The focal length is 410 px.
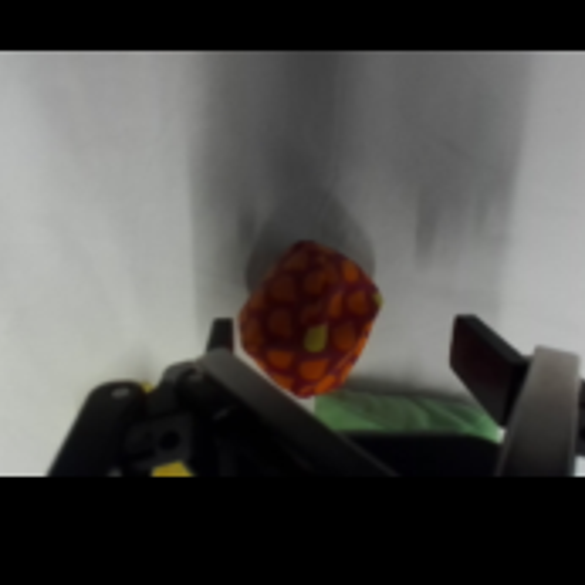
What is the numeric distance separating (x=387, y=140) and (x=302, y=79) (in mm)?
50

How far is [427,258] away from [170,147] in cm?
14.2

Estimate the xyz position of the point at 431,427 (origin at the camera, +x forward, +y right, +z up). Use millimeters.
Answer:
(228, 73, -72)

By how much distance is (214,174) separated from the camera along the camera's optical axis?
0.199 m

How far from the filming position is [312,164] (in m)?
0.200

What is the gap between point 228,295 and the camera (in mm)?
217

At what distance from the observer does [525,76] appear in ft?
0.631

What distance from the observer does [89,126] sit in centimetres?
19.0

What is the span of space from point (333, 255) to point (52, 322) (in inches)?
6.30

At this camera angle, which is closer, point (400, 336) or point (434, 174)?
point (434, 174)

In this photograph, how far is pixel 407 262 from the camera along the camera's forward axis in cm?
21.5

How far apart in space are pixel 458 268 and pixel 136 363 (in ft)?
0.592

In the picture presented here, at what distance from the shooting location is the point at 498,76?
19.2 centimetres

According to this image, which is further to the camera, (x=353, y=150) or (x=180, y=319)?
(x=180, y=319)

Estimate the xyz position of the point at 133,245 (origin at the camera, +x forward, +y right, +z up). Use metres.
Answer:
(0.208, -0.083, 0.025)

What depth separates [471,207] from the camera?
0.209 m

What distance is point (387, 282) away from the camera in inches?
8.59

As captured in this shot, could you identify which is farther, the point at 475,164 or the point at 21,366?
the point at 21,366

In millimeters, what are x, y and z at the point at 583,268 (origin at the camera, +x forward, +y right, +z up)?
(219, 147, 13)

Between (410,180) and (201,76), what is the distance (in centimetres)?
11.3

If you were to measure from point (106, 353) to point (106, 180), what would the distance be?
0.095 m
